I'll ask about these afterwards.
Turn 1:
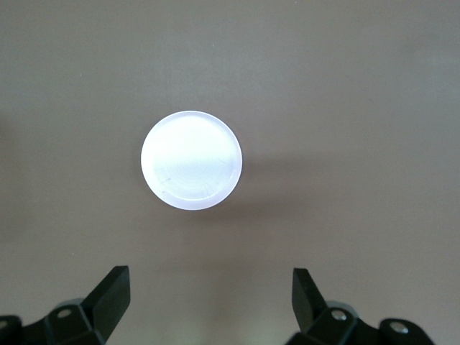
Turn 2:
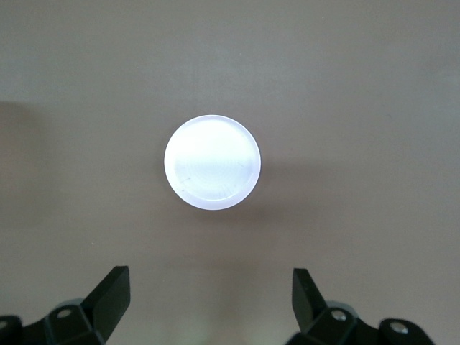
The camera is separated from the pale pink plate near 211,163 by 55 centimetres.
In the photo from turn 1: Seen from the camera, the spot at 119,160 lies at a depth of 53 centimetres.
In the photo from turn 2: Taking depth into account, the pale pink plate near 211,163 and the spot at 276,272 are 28 centimetres apart.
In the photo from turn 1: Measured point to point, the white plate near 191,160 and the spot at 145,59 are 20 centimetres apart.
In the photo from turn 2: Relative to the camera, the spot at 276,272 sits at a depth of 60 centimetres.
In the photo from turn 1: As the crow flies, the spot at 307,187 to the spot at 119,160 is 37 centimetres.
